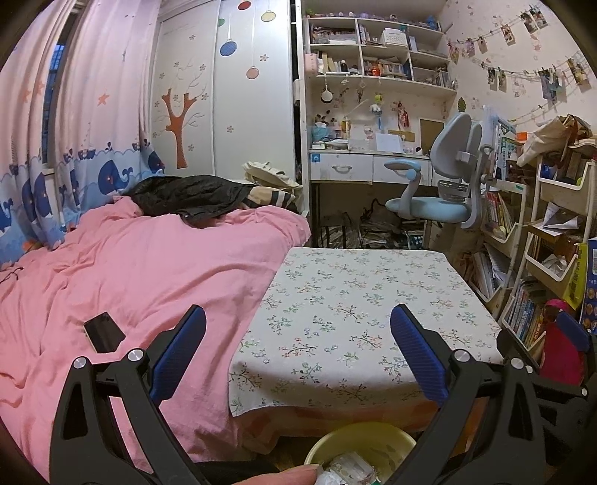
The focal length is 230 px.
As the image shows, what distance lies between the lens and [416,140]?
1.696 metres

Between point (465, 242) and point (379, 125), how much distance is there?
48.27 inches

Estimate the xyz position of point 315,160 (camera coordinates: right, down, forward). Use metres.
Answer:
(0.123, -0.534, 1.431)

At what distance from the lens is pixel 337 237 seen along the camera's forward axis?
1.763m

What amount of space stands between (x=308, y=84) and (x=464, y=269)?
1.537 m

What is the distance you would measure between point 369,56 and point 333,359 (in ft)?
6.977

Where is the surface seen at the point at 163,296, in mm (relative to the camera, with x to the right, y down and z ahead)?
(-250, 101, 372)

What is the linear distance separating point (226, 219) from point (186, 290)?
50.1 centimetres

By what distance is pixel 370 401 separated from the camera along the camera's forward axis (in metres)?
0.279

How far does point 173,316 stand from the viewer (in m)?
0.317

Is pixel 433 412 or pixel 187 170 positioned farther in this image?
pixel 187 170

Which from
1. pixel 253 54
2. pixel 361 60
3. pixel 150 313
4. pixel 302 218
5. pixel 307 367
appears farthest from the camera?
pixel 361 60

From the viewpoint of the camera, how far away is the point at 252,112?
134.2 centimetres

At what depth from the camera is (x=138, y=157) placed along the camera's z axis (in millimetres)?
1246

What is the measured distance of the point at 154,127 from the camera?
1.424 m

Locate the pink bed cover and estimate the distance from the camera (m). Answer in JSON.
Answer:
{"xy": [123, 272], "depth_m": 0.471}

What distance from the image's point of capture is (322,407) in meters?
0.297

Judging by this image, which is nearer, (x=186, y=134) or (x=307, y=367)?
(x=307, y=367)

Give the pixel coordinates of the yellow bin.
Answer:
[358, 438]

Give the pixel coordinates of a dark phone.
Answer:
[104, 332]
